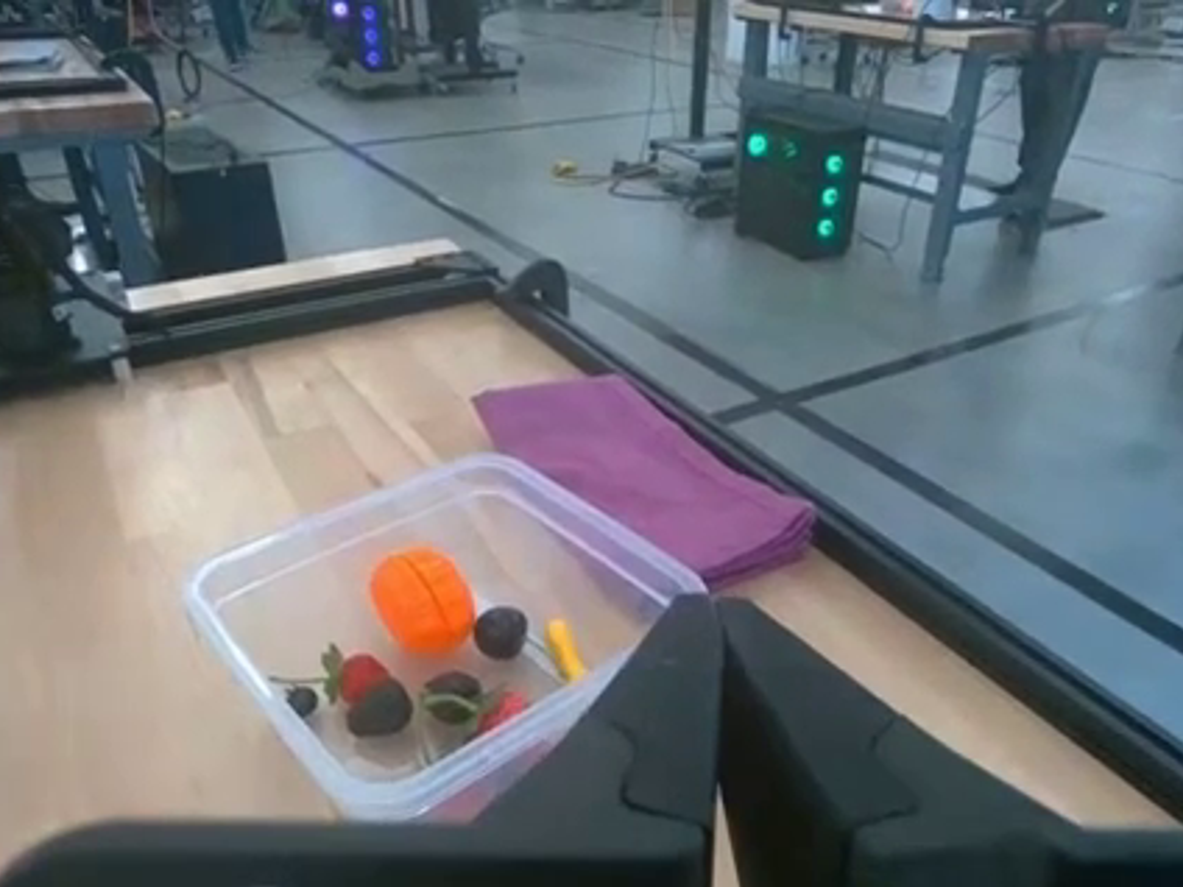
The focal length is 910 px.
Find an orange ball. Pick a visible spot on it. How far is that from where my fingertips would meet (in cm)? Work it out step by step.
Where the fingertips would meet: at (717, 648), depth ~ 10.9 cm
Orange ball: at (419, 587), depth ~ 41.4 cm
Forward = object depth - fingertip depth = 41.4 - 10.9 = 30.5 cm
Right of the fingertips ~ -10.6 cm
Down from the fingertips ~ 2.4 cm
Distance = sqrt(forward**2 + right**2 + down**2) = sqrt(30.5**2 + (-10.6)**2 + 2.4**2) = 32.4 cm
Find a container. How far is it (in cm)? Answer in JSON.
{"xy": [551, 559], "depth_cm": 45.2}
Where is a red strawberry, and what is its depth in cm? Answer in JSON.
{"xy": [358, 670], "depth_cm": 39.8}
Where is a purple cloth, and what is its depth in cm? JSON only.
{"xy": [581, 428], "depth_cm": 60.0}
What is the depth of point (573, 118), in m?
5.287
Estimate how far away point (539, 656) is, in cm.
43.7
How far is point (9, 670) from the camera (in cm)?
42.5
